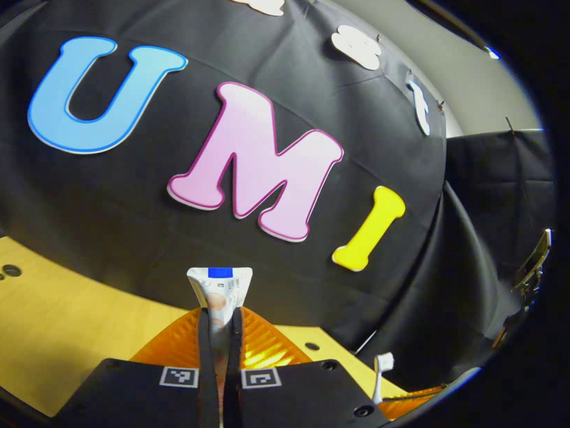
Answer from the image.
| depth offset point column 362, row 194 relative to point column 293, row 174 (inches) | 4.1 |
| point column 91, row 240 to point column 188, row 324 straight line (inches) | 17.2 |
| straight-line distance point column 206, row 354 to point column 269, row 317 (inches) | 23.0 |
| dist point column 182, row 331 to point column 362, row 194 (inches) | 23.7 |
| more remote of point column 206, row 354 and point column 269, row 317 | point column 269, row 317 |
